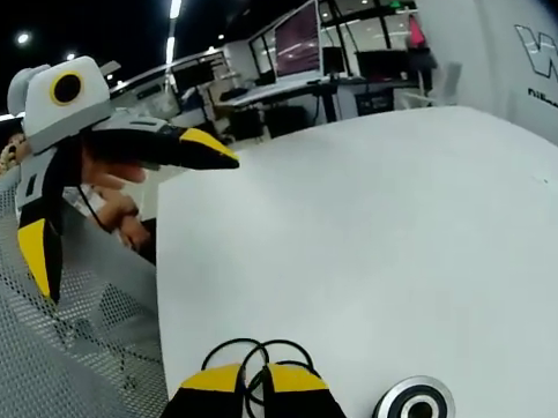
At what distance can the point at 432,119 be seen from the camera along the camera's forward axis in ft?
1.842

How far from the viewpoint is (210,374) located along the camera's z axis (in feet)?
0.257

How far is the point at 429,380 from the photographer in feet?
0.265

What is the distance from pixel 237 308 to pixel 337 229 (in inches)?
4.65

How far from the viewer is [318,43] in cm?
51.2

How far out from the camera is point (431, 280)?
0.508 feet

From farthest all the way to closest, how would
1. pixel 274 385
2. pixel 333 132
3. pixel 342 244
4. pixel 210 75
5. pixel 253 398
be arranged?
pixel 210 75
pixel 333 132
pixel 342 244
pixel 253 398
pixel 274 385

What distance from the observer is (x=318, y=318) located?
0.492 feet

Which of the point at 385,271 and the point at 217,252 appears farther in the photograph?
the point at 217,252

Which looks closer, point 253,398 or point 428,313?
point 253,398

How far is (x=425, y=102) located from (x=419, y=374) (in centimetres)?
196.7

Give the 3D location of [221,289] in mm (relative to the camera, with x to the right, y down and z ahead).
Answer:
(-47, 65, 187)

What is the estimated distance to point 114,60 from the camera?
3.237m

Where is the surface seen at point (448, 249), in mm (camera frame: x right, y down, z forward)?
(150, 29, 176)

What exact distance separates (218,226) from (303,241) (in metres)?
0.103

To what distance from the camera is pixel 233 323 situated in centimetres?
15.6

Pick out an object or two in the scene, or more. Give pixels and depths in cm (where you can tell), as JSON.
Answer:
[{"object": "metal wheel", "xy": [416, 416], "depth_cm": 6.7}, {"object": "rubber ring", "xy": [253, 357]}]

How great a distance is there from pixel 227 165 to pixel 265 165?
0.236m
